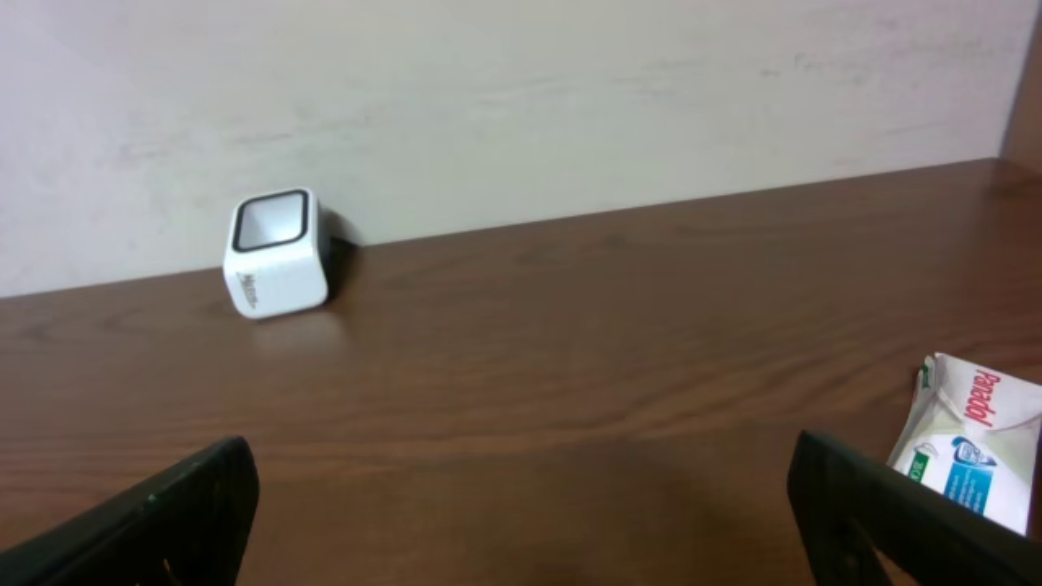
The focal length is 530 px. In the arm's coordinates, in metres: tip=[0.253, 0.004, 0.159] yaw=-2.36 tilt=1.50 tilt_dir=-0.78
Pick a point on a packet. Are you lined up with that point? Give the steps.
Packet: at (967, 445)
Where the gripper would land if lowered straight down: below the image
Gap right in the image ~ 0.193 m
Gap up in the image ~ 0.117 m
Image right, in the arm's axes = (cos(yaw), sin(yaw)) = (cos(-2.36), sin(-2.36)) = (-0.710, -0.704)
Image up, in the arm's axes = (-sin(yaw), cos(yaw)) = (0.704, -0.710)
Move = gap right * image right + gap up * image up = 0.193 * (-0.710, -0.704) + 0.117 * (0.704, -0.710) = (-0.055, -0.219) m
New position = tip + move = (0.253, 0.004) + (-0.055, -0.219) = (0.198, -0.215) m
Length of the move = sqrt((-0.055)**2 + (-0.219)**2) = 0.226 m
Lined up (within 0.02 m)? 0.226 >= 0.02, so no
